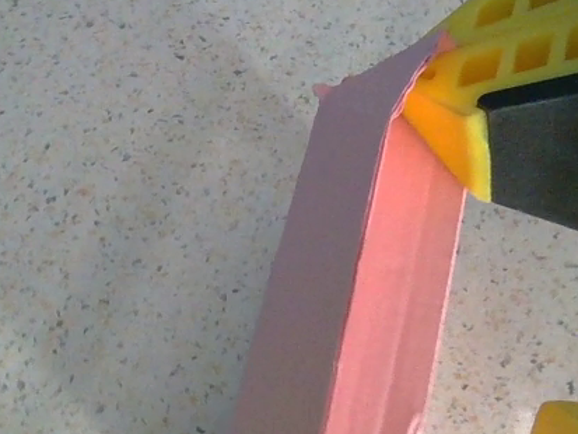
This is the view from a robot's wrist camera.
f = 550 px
Ranking the box @ (363, 340) and pixel (291, 163) by depth, the farther comes out as pixel (291, 163).
The scene depth at pixel (76, 58) is 276 millimeters.
The distance between the lens and pixel (510, 87) is 123 millimeters.
From the viewpoint of this photo, pixel (507, 416) is 232 millimeters away.
Looking through the camera, pixel (400, 196) is about 141 millimeters away.
